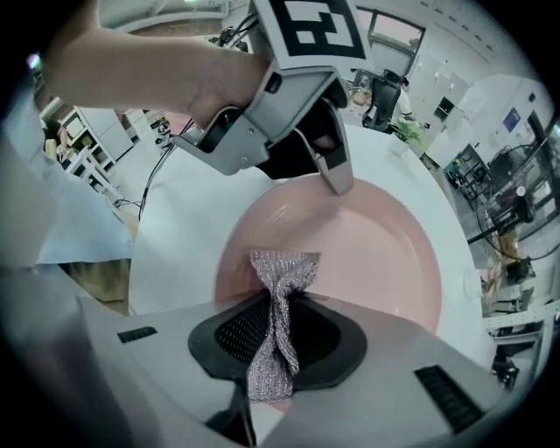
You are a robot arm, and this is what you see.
Please tell me the depth of the pink plate near <376, 254> as seen from the camera.
~13.9cm
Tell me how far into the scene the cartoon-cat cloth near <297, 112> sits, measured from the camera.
I'd need a view that shows the cartoon-cat cloth, and this one doesn't.
Estimate, in the real 3D scene, the distance from the surface at <191, 240> to the surface at <337, 276>.
~16.9cm
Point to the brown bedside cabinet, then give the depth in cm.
This image doesn't seem to have a brown bedside cabinet in it.
